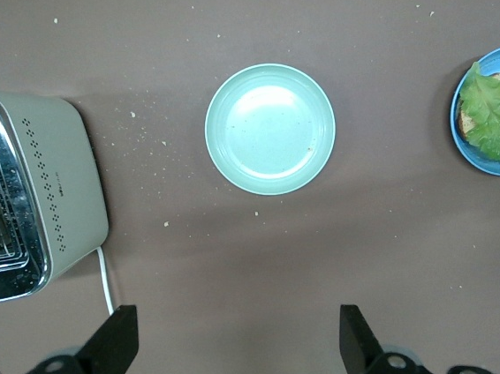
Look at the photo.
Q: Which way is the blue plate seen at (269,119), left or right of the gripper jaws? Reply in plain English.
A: Measured against the claw, the blue plate seen at (269,119) lies right.
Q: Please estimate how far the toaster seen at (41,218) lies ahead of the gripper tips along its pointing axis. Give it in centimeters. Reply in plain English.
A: Only counting the approach direction, the toaster seen at (41,218) is forward of the fingertip plane by 23.0 centimeters.
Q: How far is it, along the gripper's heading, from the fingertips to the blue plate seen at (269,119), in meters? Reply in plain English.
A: In the gripper's forward direction, the gap from the tips to the blue plate seen at (269,119) measures 0.383 meters.
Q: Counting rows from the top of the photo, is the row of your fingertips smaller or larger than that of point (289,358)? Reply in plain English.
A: The row number is smaller for the fingertips.
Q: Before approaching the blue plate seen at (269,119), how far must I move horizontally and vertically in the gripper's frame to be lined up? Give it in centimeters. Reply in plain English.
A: To line the gripper up with the blue plate seen at (269,119) in its own frame, it should move 2.3 centimeters right and 12.8 centimeters up.
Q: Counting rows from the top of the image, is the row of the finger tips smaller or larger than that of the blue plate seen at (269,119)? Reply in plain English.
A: The row number is larger for the finger tips.
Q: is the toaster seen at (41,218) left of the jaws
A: yes
